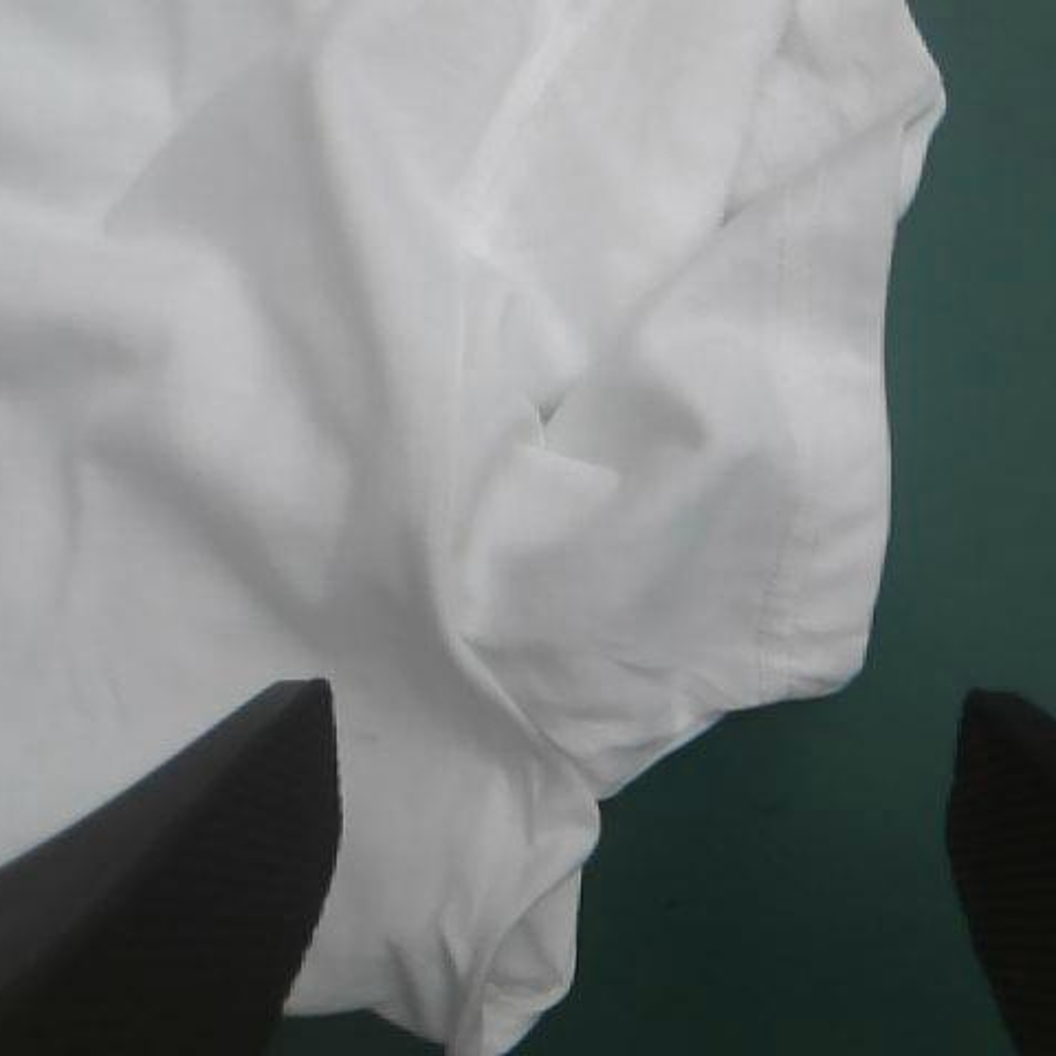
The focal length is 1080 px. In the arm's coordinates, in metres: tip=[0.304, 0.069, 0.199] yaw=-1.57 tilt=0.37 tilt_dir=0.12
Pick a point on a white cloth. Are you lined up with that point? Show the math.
White cloth: pixel (408, 350)
Spot straight below the gripper: (660, 630)
Offset right in the picture ≈ -0.055 m
Offset up in the picture ≈ 0.058 m
Picture right, in the arm's axes = (cos(yaw), sin(yaw)) = (cos(-1.57), sin(-1.57)) = (0.001, -1.000)
Picture up, in the arm's axes = (-sin(yaw), cos(yaw)) = (1.000, 0.001)
Move = offset right * picture right + offset up * picture up = -0.055 * (0.001, -1.000) + 0.058 * (1.000, 0.001) = (0.058, 0.055) m
New position = tip + move = (0.304, 0.069) + (0.058, 0.055) = (0.362, 0.124) m
Length of the move = sqrt(0.058^2 + 0.055^2) = 0.080 m
Lined up (within 0.02 m)? 0.080 >= 0.02, so no
